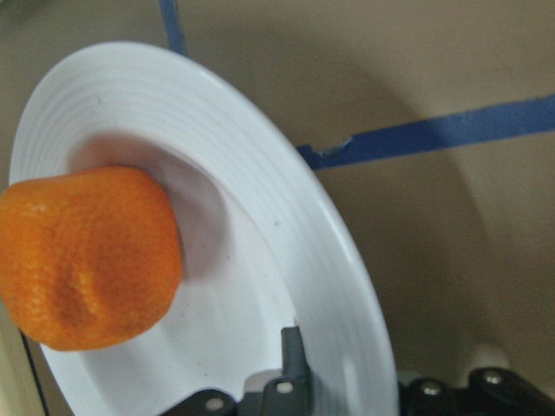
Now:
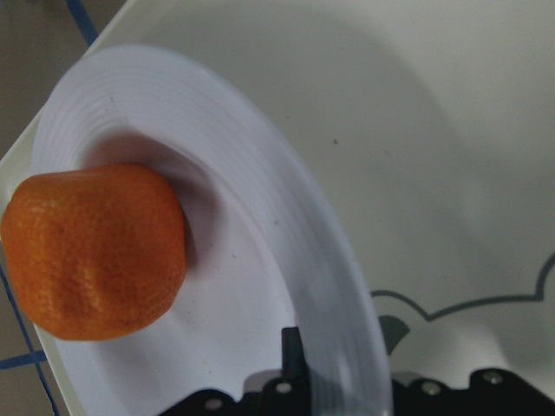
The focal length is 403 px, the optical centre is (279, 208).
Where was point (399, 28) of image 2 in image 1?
out of view
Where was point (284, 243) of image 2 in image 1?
moved
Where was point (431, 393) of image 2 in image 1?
on the gripper
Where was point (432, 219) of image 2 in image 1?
out of view
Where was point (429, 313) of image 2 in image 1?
out of view
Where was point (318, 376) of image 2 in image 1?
moved
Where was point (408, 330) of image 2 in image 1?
out of view
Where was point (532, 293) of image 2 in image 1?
out of view
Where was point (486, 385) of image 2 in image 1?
on the gripper
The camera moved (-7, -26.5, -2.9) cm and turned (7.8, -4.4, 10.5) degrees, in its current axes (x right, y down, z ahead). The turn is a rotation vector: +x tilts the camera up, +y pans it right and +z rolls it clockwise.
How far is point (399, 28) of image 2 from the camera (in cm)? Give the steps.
Same point in image 1: out of view, so can't triangulate
Depth ~ 13.0 cm
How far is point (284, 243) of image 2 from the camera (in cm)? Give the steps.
Same point in image 1: it moved, so can't triangulate
Depth ~ 11.5 cm
